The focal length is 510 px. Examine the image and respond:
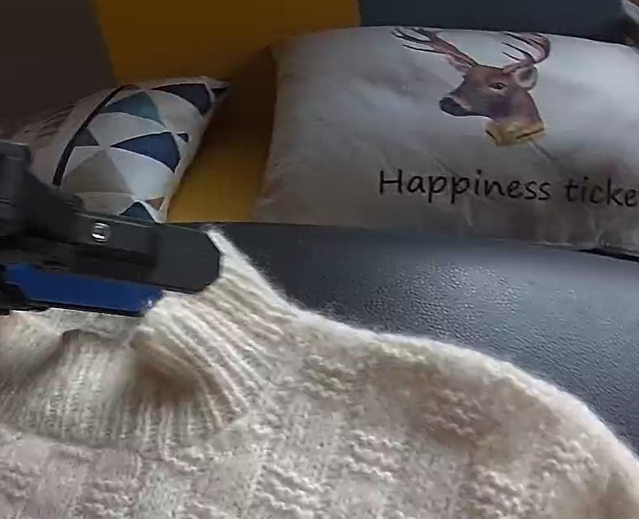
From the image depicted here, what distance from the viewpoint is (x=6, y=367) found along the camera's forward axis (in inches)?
6.87

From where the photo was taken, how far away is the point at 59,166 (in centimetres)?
53.3

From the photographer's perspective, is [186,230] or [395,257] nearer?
[186,230]

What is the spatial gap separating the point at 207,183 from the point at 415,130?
0.275m

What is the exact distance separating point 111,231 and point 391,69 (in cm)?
45.9

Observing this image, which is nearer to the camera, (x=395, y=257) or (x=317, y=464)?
(x=317, y=464)

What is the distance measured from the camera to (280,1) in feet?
2.084

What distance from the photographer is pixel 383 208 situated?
485mm

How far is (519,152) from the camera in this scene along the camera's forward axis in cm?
45.6

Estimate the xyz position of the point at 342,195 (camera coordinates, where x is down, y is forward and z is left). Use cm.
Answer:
(-6.2, 48.9, -2.4)

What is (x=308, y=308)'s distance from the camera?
205mm

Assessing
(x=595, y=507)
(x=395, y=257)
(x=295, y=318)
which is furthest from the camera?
(x=395, y=257)

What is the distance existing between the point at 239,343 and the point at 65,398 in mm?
68

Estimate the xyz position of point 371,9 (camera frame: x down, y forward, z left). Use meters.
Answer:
(-0.340, 0.622, -0.087)

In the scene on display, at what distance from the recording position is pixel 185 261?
14.0 centimetres

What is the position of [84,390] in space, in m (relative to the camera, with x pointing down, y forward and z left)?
(0.046, 0.162, 0.084)

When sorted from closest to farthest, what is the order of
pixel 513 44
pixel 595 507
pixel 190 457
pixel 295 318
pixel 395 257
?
pixel 595 507, pixel 190 457, pixel 295 318, pixel 395 257, pixel 513 44

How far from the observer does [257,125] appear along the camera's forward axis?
0.710m

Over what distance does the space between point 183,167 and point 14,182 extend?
0.545 meters

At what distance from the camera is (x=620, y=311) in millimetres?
190

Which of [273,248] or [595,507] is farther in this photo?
[273,248]

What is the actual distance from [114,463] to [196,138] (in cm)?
56.9

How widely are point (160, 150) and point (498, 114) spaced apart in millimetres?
380
